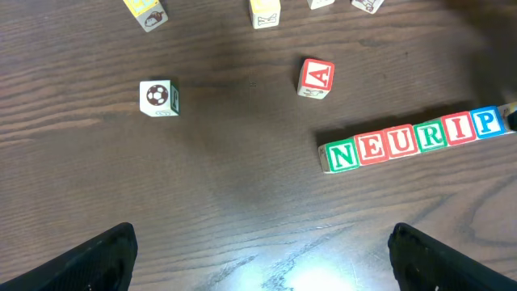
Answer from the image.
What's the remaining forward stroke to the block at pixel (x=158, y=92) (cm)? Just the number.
18.0
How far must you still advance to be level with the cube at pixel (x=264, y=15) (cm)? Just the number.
23.5
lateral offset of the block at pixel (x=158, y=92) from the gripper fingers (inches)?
left: 3.9
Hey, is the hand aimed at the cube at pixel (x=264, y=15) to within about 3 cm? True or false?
false
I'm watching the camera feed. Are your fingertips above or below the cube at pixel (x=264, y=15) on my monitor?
below
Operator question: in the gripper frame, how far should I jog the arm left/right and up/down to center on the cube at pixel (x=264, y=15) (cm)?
right: 0.4, then up: 7.4
